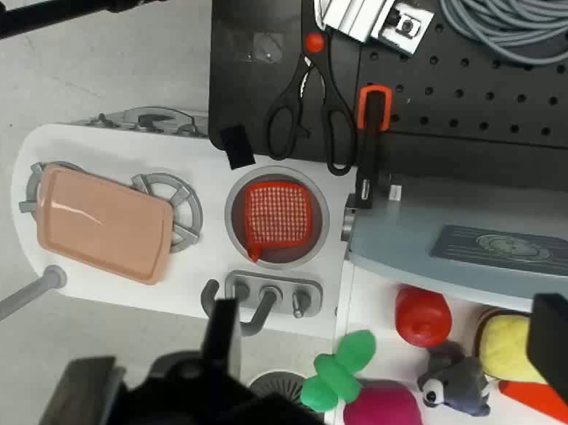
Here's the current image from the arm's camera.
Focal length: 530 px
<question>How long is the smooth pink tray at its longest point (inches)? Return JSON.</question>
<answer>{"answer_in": 8.9}</answer>
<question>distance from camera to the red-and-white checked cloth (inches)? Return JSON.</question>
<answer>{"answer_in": 33.5}</answer>
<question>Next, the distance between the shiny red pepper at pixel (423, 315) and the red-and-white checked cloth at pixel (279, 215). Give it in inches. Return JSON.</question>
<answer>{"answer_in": 20.0}</answer>
